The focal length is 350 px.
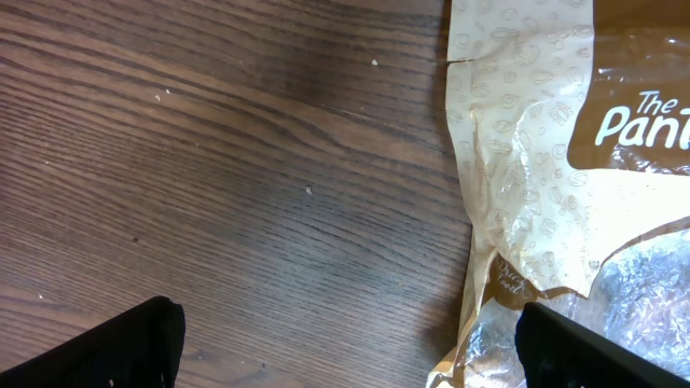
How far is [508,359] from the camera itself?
15.1 cm

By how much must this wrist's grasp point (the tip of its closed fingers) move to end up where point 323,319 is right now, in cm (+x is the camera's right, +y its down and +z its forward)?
(-1.1, 3.4, 9.5)

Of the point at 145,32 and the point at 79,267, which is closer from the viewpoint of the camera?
the point at 145,32

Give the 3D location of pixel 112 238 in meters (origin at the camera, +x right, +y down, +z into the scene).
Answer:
(-0.129, 0.024, 0.192)

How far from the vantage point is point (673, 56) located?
0.106 metres

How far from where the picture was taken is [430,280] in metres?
0.172

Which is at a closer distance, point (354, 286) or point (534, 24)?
point (534, 24)

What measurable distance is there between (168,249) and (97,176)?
51mm

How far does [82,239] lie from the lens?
0.195 metres

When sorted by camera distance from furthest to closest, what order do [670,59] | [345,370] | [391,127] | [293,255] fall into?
[345,370]
[293,255]
[391,127]
[670,59]

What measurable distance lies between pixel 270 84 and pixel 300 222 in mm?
65

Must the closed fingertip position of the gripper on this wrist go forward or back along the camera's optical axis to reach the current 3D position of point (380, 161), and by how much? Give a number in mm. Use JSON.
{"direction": "forward", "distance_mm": 58}

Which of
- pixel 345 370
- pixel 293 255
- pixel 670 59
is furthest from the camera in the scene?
pixel 345 370

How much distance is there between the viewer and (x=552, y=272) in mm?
129

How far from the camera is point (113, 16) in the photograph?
0.484 feet

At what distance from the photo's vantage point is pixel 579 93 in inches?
4.38

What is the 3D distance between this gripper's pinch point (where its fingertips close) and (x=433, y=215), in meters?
0.080

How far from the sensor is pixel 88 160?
17.5 cm

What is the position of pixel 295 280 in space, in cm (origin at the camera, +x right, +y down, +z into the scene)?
(-2.6, 4.5, 18.4)

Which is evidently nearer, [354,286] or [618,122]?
[618,122]

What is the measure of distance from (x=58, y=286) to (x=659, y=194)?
303 millimetres

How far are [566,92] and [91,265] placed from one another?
0.815ft

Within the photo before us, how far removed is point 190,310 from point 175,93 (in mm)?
124

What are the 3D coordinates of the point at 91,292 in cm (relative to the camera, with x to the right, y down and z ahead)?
(-15.4, 5.9, 21.0)

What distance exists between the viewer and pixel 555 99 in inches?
4.41

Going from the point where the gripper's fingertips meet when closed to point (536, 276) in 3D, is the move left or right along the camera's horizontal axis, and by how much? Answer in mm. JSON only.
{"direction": "right", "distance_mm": 71}

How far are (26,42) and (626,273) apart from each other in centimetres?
26.9
